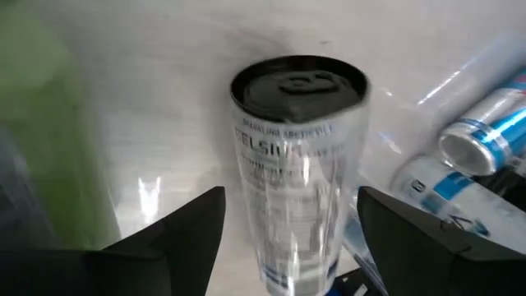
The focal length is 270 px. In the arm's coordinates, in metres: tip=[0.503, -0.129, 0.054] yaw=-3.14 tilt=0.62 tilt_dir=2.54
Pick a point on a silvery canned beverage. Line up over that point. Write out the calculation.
Silvery canned beverage: at (295, 148)
Going straight down, the gripper lands at: (289, 197)
Gap right in the picture ~ -0.001 m
Gap up in the picture ~ 0.027 m
Picture right, in the arm's axes = (cos(yaw), sin(yaw)) = (cos(-3.14), sin(-3.14)) = (-1.000, -0.002)
Picture up, in the arm's axes = (-sin(yaw), cos(yaw)) = (0.002, -1.000)
Move = gap right * picture right + gap up * picture up = -0.001 * (-1.000, -0.002) + 0.027 * (0.002, -1.000) = (0.001, -0.027) m
Goal = tip + move = (0.503, -0.129) + (0.001, -0.027) = (0.504, -0.156) m
Length of the move = sqrt(0.001**2 + (-0.027)**2) = 0.027 m
Lined up already (within 0.02 m)? 0.027 >= 0.02, so no
